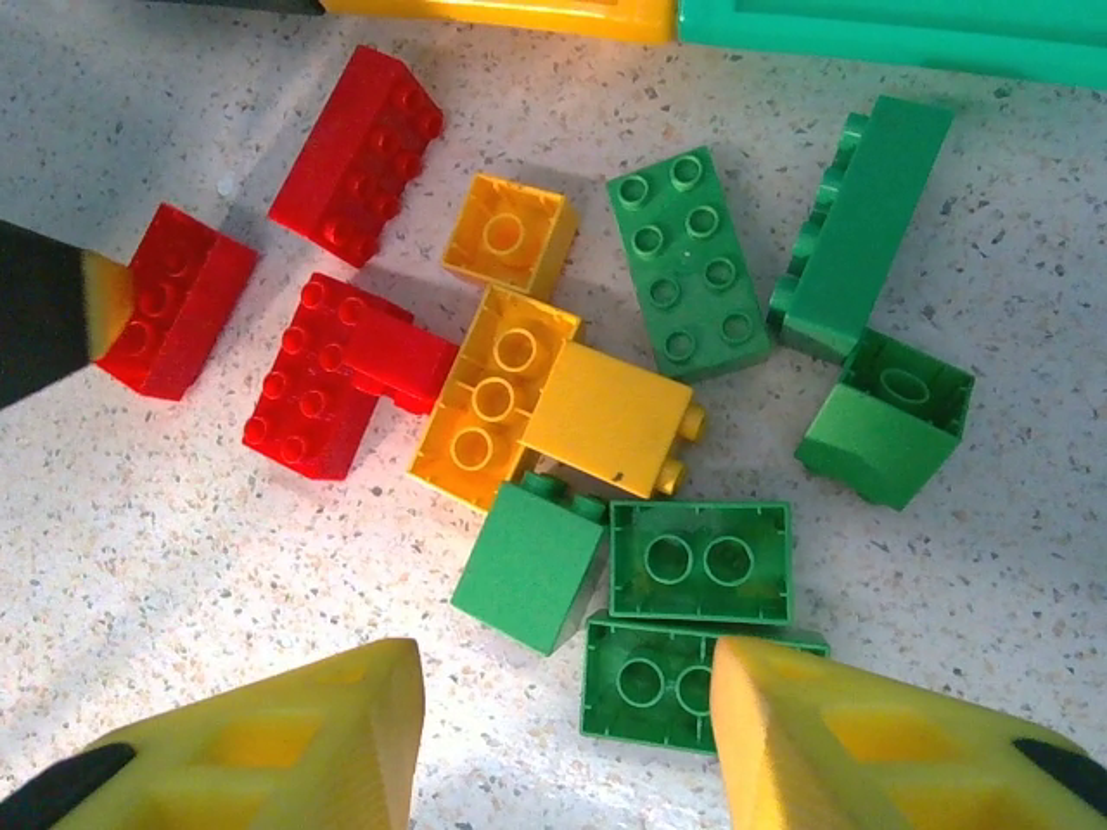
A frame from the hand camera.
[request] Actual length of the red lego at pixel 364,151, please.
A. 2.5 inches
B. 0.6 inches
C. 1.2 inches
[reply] A. 2.5 inches
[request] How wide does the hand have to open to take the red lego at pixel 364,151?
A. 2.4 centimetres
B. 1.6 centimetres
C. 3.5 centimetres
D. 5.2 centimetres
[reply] C. 3.5 centimetres
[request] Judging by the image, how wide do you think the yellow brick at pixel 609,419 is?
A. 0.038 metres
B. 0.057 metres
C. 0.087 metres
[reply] A. 0.038 metres
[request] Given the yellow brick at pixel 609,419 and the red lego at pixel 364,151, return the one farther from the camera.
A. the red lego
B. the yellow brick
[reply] A. the red lego
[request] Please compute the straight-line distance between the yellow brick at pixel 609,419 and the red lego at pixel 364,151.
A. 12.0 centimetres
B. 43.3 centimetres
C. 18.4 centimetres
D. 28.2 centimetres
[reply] A. 12.0 centimetres
